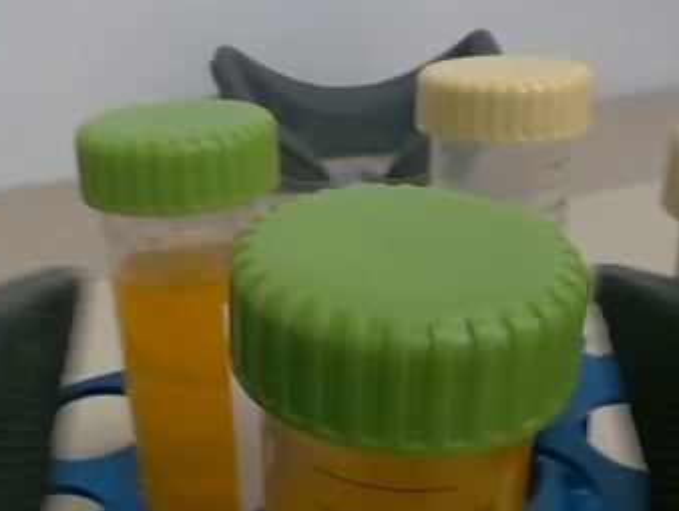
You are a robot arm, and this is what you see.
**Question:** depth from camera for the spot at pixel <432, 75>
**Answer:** approx. 17 cm

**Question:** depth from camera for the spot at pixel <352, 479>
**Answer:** approx. 8 cm

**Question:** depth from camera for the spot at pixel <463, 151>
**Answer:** approx. 18 cm

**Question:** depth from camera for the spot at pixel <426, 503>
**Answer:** approx. 8 cm

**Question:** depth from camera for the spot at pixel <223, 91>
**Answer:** approx. 58 cm

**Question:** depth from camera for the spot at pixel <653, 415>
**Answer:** approx. 9 cm

